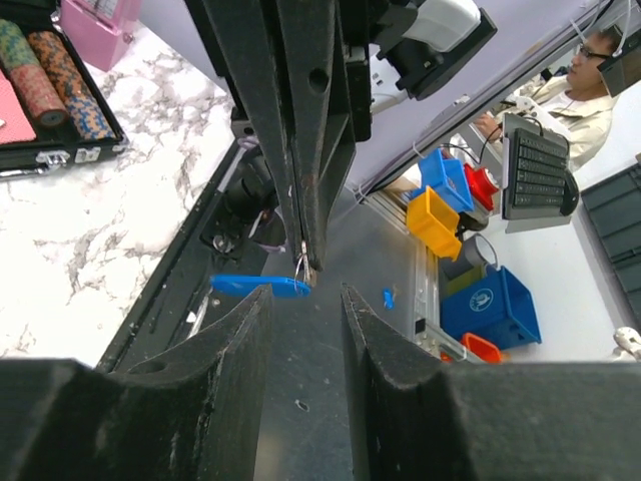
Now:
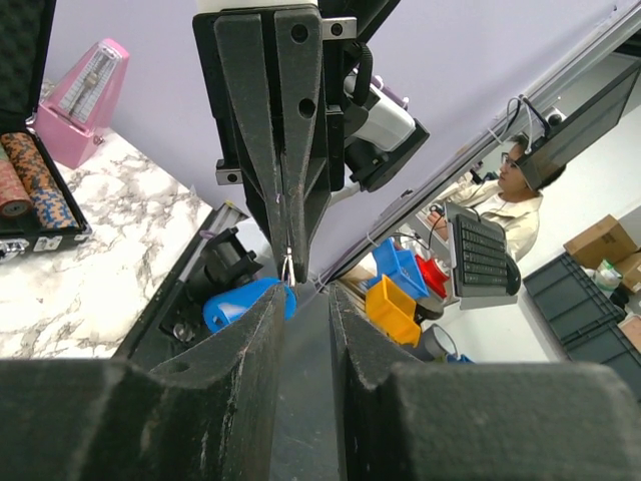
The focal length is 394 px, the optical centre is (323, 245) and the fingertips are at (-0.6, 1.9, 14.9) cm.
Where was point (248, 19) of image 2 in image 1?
out of view
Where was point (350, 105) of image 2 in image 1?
[389, 8]
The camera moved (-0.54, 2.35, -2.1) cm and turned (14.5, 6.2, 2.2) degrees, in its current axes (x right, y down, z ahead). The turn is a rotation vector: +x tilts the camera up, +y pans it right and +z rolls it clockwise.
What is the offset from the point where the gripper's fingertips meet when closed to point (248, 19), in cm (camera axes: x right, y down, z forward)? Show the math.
Same point in image 1: out of view, so can't triangulate
Depth by eye ≈ 17.3 cm
Right of the camera = (x - centre x) · depth / focal length = (248 - 323) · 17.3 / 394 = -3.3 cm
Down from the camera = (y - centre y) · depth / focal length = (19 - 245) · 17.3 / 394 = -9.9 cm
Offset = (right, down, depth) - fingertips = (-3.3, -9.9, 17.3) - (-0.6, 1.9, 14.9) = (-2.7, -11.8, 2.4) cm
Between the fingers? no
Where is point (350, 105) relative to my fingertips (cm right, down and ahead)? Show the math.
Same point in image 1: (389, 8)
Lens distortion: too large to triangulate
Depth by eye ≈ 31.0 cm
Right of the camera = (x - centre x) · depth / focal length = (350 - 323) · 31.0 / 394 = 2.1 cm
Down from the camera = (y - centre y) · depth / focal length = (105 - 245) · 31.0 / 394 = -11.0 cm
Offset = (right, down, depth) - fingertips = (2.1, -11.0, 31.0) - (-0.6, 1.9, 14.9) = (2.7, -12.9, 16.1) cm
Between the fingers? no
